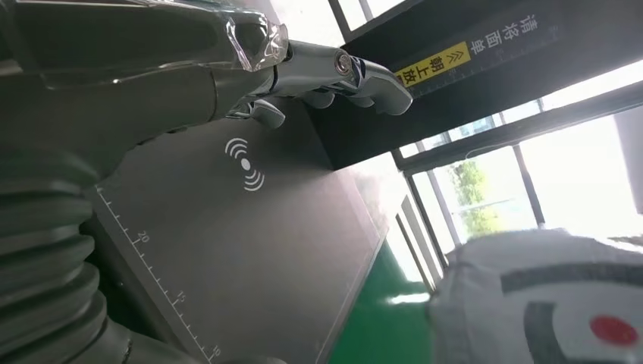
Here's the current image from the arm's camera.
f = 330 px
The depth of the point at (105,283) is 6.7 inches.
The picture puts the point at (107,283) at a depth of 6.7 inches.
